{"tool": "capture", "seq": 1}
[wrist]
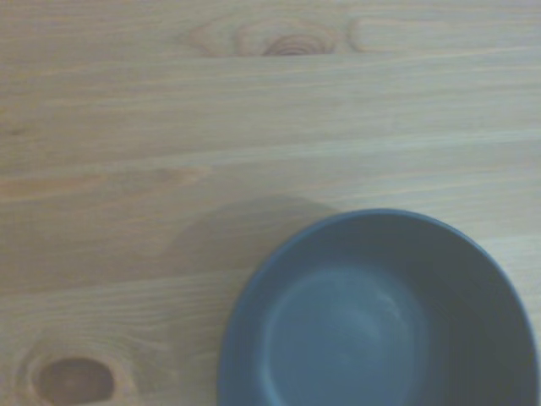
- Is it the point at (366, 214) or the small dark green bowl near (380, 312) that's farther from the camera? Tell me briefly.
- The small dark green bowl near (380, 312) is further.
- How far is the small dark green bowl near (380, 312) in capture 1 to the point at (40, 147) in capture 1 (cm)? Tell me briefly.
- Just about 16.3 cm.
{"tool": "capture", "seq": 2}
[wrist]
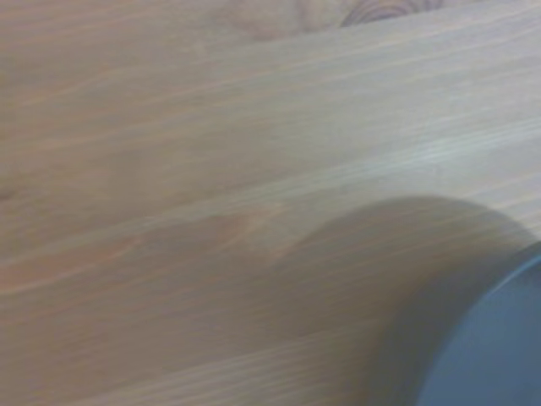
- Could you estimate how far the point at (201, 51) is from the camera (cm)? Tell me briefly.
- Maybe 15.1 cm.
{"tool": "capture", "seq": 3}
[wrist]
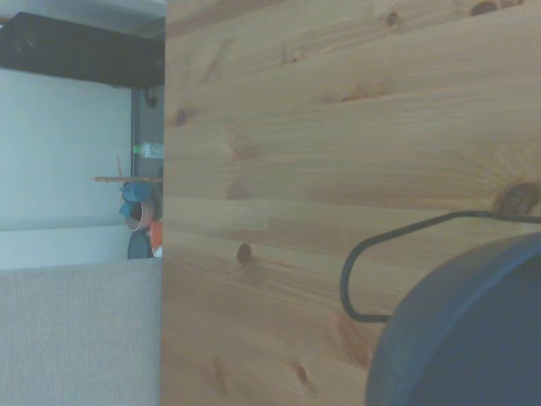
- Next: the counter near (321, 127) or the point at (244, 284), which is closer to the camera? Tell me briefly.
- Closer: the counter near (321, 127)
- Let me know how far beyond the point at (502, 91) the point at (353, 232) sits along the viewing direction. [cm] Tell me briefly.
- Roughly 9.5 cm.
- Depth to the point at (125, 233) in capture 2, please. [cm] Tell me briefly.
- Roughly 15.6 cm from the viewpoint.
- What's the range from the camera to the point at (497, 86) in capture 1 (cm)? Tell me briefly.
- Roughly 26.0 cm from the viewpoint.
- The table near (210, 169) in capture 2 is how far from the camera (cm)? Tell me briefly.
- Approximately 15.8 cm.
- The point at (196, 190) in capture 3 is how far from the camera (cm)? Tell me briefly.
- Roughly 63.5 cm.
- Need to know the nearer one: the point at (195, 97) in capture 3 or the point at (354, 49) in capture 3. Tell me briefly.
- The point at (354, 49) in capture 3 is closer.
